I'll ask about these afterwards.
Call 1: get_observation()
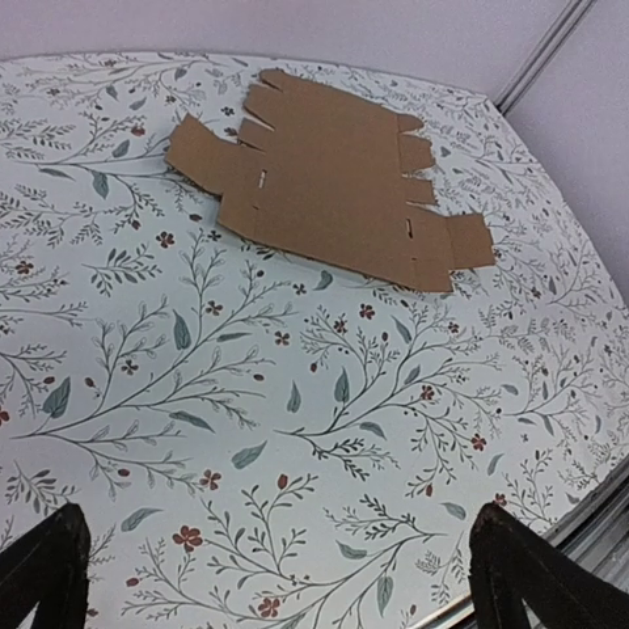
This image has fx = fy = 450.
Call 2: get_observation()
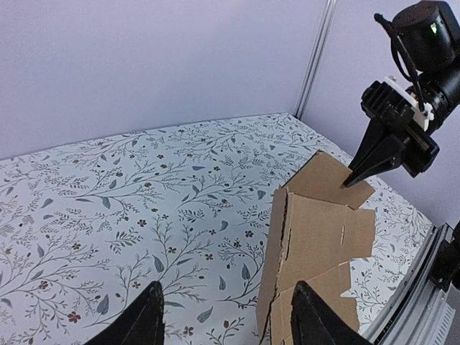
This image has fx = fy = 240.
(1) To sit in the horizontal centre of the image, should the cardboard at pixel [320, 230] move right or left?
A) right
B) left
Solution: B
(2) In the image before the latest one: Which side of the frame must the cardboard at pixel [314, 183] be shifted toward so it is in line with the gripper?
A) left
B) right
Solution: A
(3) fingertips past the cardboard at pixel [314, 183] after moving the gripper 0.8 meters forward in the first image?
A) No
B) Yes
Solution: B
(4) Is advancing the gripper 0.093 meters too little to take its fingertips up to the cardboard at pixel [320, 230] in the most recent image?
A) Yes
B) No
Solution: A
